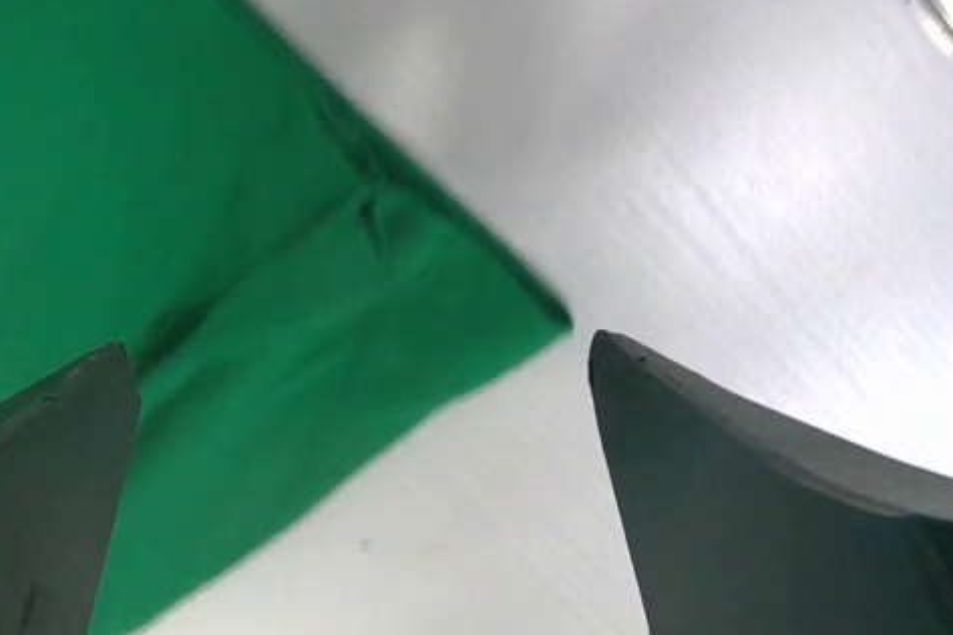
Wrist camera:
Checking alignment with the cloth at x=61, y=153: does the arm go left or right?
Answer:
left
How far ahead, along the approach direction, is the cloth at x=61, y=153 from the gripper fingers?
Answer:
approximately 8.7 centimeters
